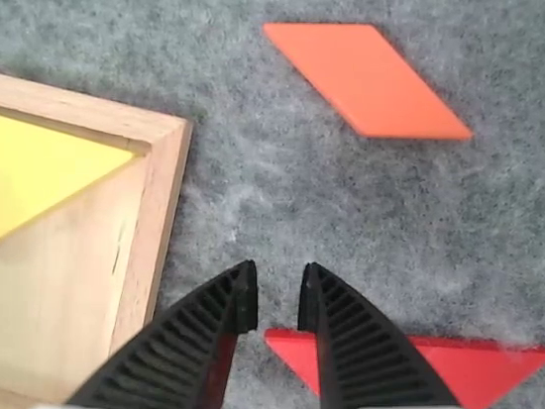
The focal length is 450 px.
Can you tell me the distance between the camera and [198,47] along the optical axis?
15.4 centimetres

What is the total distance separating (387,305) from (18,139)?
0.137 metres

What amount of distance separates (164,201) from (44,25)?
75 mm

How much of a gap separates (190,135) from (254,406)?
3.87 inches

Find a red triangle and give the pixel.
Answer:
[439, 365]

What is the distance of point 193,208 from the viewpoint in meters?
0.158

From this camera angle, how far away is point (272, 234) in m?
0.157

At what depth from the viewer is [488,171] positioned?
0.150 meters

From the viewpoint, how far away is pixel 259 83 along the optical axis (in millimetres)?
153

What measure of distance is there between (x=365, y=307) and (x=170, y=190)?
7.8cm

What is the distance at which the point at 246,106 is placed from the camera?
0.505 feet

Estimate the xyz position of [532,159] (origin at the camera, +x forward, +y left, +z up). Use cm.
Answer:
(14.9, -8.6, 1.5)

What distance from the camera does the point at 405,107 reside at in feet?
0.467

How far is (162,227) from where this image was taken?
15.2cm

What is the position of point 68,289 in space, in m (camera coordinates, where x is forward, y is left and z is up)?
(0.162, 0.073, -0.030)
